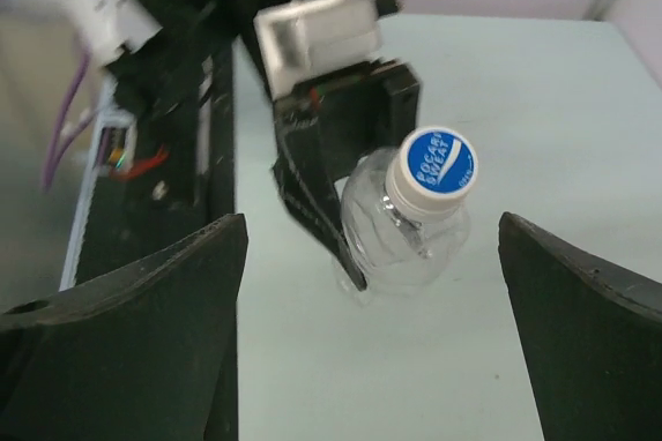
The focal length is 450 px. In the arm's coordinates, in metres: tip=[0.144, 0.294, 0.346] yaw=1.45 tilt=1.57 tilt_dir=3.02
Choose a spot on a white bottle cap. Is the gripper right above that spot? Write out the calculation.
White bottle cap: pixel (432, 173)
Going straight down, the gripper lands at: (311, 415)
Offset right in the picture ≈ 0.021 m
Offset up in the picture ≈ 0.019 m
Picture right, in the arm's axes = (cos(yaw), sin(yaw)) = (cos(1.45), sin(1.45)) = (0.121, 0.993)
Picture up, in the arm's axes = (-sin(yaw), cos(yaw)) = (-0.993, 0.121)
Move = offset right × picture right + offset up × picture up = 0.021 × (0.121, 0.993) + 0.019 × (-0.993, 0.121) = (-0.016, 0.023) m
Goal = tip + move = (0.144, 0.294) + (-0.016, 0.023) = (0.128, 0.317) m
Distance to move = √((-0.016)² + 0.023²) = 0.028 m
Lined up (within 0.02 m)? 0.028 ≥ 0.02, so no
